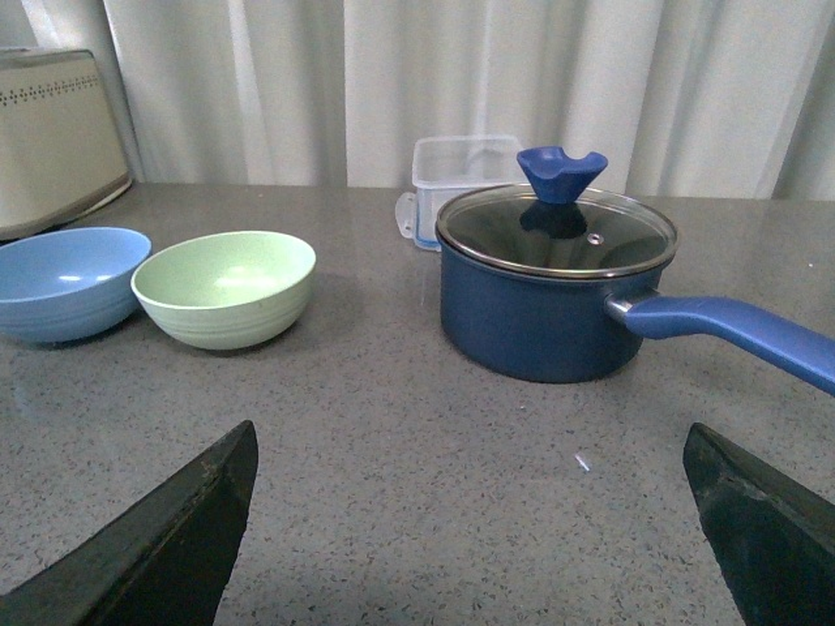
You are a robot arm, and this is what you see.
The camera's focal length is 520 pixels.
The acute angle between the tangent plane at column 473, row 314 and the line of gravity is 4 degrees.
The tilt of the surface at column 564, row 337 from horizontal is 85 degrees.
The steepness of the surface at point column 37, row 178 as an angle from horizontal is 90 degrees.
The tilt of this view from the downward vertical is 60 degrees.
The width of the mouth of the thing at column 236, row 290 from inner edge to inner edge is 128 mm.
